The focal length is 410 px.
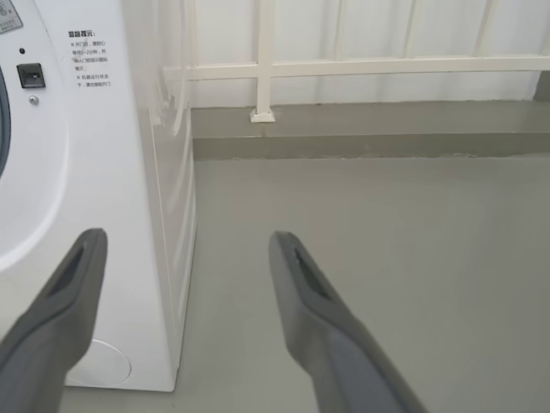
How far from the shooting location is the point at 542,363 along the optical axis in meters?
0.657

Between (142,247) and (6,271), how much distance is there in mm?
160

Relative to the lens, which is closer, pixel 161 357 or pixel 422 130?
pixel 161 357

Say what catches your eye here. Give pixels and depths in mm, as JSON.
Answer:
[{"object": "white railing", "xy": [434, 67], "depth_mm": 1139}]

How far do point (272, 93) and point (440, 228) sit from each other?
0.574m

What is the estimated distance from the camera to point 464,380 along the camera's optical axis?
624mm

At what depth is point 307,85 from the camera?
3.992 feet

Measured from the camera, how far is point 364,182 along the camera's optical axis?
108.1 centimetres

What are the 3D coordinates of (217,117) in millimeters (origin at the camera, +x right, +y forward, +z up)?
(-157, 1141, 248)

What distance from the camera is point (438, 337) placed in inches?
26.93

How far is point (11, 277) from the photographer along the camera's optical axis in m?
0.406

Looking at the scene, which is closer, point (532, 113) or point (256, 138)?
point (256, 138)

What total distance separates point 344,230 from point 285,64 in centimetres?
46.2

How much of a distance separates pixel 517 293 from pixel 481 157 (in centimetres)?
52.5

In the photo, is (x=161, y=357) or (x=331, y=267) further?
(x=331, y=267)

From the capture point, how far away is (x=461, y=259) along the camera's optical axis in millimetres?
843

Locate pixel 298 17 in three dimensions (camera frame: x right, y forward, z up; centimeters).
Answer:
(6.3, 106.9, 48.7)

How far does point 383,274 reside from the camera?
2.613 ft
